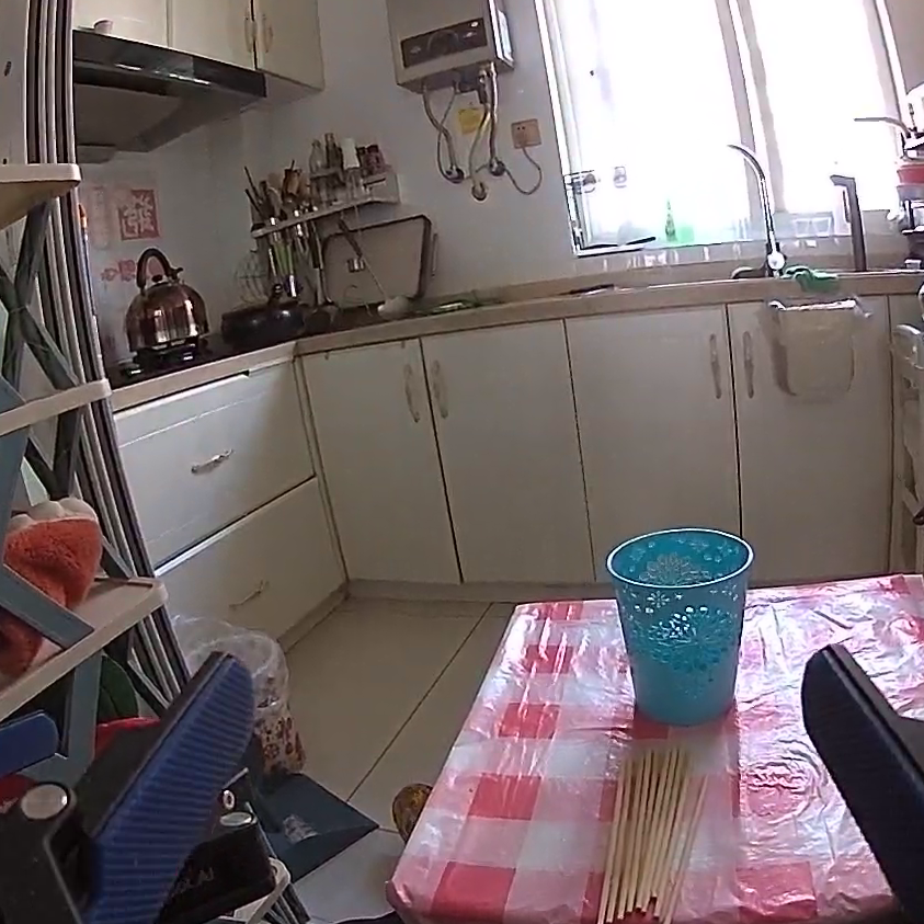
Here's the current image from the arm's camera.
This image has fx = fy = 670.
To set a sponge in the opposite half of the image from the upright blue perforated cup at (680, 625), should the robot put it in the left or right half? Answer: left
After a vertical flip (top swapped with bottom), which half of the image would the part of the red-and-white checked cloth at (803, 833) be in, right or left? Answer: right
